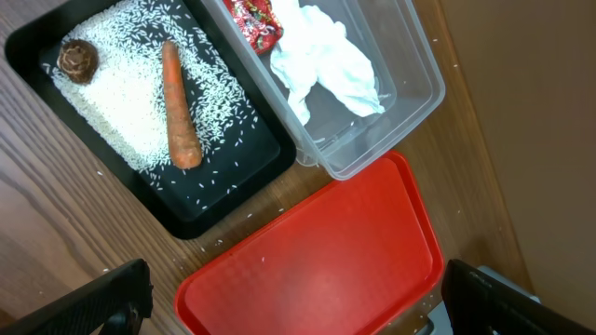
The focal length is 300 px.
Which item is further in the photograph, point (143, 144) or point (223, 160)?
point (223, 160)

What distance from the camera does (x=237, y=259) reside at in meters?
0.43

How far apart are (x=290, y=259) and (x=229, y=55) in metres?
0.30

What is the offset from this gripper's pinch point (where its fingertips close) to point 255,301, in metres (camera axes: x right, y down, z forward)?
(-0.065, 0.167, 0.360)

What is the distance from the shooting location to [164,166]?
372mm

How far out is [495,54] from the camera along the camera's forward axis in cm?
43.8

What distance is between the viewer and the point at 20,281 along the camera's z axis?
0.35 metres

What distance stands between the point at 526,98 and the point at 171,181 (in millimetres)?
511

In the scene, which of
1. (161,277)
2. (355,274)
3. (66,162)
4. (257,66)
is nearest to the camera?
(257,66)

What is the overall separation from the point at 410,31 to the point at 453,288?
33.8 cm

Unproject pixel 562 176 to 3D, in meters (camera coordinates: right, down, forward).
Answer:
(0.410, 0.012, 0.464)

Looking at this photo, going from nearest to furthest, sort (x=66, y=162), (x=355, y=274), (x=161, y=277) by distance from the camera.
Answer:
(x=66, y=162), (x=161, y=277), (x=355, y=274)

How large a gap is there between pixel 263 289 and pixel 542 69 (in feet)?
1.62

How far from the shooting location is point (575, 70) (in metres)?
0.37

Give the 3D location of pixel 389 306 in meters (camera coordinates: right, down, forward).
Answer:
(0.167, 0.254, 0.554)

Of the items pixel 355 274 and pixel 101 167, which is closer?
pixel 101 167

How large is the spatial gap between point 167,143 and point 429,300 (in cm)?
55.3

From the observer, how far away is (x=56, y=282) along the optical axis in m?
0.36

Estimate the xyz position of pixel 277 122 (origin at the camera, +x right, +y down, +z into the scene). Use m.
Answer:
(-0.028, -0.062, 0.403)

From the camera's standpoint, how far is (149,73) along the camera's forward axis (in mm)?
346

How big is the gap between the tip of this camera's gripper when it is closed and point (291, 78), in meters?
0.32

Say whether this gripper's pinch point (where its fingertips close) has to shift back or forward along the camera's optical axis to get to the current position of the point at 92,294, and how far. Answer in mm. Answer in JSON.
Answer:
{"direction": "back", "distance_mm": 25}

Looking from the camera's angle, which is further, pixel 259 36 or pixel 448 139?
pixel 448 139

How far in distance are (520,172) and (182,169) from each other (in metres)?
0.56

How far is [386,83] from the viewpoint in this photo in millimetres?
447

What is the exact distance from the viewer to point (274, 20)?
1.150 ft

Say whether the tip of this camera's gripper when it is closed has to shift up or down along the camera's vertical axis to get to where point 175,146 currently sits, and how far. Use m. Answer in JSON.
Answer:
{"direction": "up", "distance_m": 0.059}
